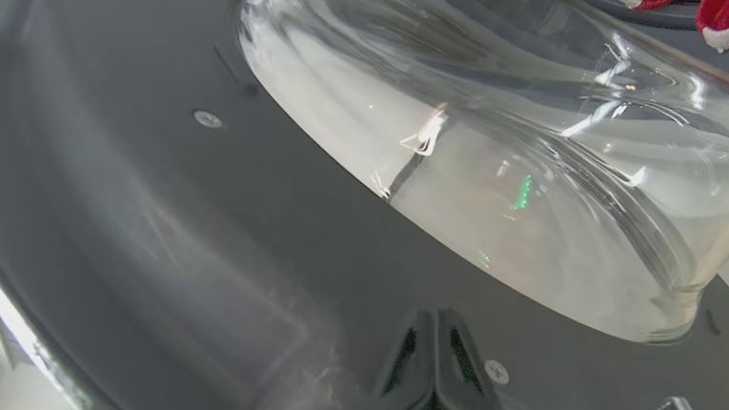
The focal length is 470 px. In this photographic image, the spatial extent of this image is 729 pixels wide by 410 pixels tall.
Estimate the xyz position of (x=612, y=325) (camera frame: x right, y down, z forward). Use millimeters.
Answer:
(92, 45, 161)

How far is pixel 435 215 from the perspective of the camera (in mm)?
168

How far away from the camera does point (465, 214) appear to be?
16.9cm

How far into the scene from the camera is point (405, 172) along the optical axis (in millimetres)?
174

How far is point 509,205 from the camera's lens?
17.4 centimetres

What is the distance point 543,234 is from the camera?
0.559 ft

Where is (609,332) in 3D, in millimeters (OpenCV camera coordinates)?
(90, 47, 159)

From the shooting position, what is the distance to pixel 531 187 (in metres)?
0.178

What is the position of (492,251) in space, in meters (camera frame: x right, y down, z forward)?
(0.046, 0.017, 0.164)

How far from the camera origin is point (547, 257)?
0.545 ft

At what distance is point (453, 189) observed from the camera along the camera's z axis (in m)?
0.173

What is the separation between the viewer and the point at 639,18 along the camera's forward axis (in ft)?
1.210
